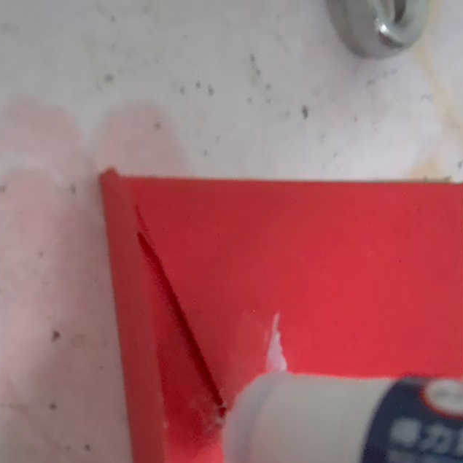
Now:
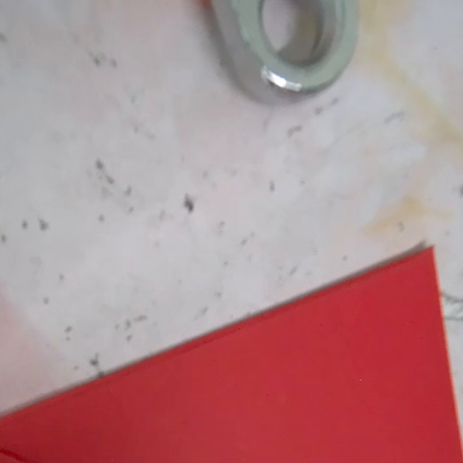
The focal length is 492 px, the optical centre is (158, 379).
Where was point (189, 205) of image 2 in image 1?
[304, 113]
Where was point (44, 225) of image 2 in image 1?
[211, 91]
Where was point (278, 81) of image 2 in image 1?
[384, 30]
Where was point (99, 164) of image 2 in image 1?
[252, 57]
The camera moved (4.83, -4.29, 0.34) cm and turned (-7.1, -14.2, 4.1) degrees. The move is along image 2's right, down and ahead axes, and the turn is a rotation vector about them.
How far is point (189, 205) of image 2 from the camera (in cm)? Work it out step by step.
Match in image 1: (304, 113)
Lens distortion: small, but non-square pixels can throw off triangulation
Depth by eye ≈ 8.9 cm
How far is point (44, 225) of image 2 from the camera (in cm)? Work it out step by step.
Match in image 1: (211, 91)
Lens distortion: small, but non-square pixels can throw off triangulation
Depth by eye ≈ 8.2 cm
